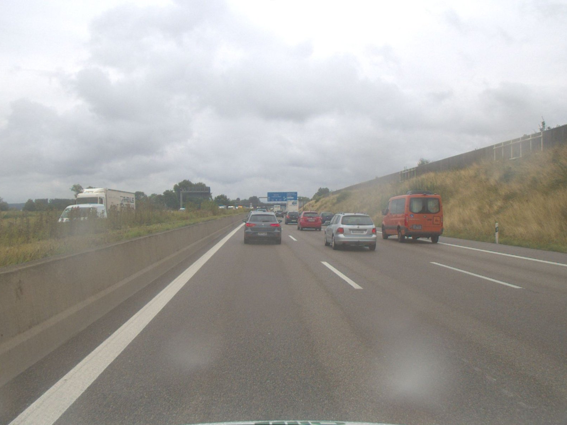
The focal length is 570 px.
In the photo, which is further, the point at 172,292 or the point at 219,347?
the point at 172,292

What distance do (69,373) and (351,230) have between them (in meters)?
16.7

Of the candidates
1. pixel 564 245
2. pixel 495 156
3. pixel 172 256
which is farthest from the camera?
pixel 495 156

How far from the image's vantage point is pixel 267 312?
8613 mm

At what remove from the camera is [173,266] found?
1476 centimetres

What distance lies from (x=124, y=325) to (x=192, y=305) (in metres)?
1.79

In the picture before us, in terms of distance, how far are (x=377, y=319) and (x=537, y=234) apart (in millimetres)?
27240

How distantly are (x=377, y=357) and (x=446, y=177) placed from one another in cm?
6660

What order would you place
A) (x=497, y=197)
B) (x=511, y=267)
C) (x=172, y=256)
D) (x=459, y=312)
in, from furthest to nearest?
(x=497, y=197)
(x=511, y=267)
(x=172, y=256)
(x=459, y=312)

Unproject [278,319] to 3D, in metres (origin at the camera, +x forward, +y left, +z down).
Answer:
(8.16, 0.08, 1.46)

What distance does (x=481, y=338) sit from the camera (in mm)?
7191

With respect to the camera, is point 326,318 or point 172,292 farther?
point 172,292

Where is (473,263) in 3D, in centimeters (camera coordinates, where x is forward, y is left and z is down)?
(1749, -576, 147)

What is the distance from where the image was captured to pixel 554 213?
33.4m

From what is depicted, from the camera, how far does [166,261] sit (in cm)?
1401

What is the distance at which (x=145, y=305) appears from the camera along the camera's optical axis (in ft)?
29.6

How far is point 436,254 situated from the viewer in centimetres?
2091

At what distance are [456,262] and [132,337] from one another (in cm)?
1282

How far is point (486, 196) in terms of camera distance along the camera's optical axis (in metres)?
48.1

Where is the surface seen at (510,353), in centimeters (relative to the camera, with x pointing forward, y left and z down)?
(628, -246, 147)

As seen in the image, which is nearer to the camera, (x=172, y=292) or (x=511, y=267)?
(x=172, y=292)

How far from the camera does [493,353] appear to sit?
639cm

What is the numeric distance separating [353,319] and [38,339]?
170 inches
